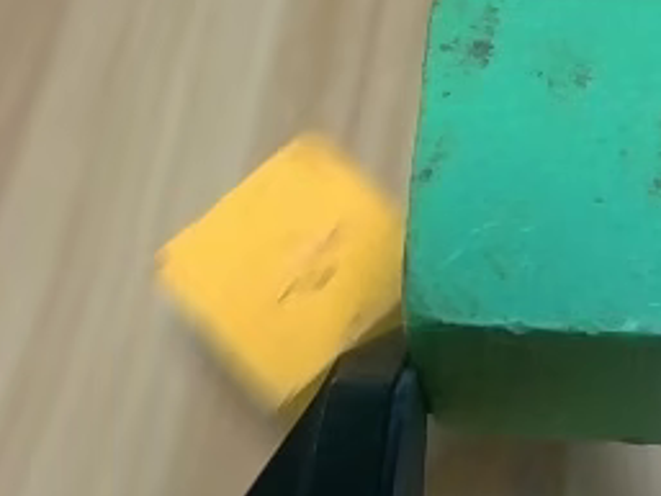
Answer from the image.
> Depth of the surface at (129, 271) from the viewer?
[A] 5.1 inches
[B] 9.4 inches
B
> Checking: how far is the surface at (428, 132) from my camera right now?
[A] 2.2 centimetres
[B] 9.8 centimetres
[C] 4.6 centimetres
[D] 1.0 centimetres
B
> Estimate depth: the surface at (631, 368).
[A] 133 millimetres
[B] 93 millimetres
B
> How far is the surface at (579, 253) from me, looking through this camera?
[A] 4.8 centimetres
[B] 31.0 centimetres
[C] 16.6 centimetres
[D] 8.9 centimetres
D
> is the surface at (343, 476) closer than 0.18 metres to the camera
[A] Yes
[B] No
A
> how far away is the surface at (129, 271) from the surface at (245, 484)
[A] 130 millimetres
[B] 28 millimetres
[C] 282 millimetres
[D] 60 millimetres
D
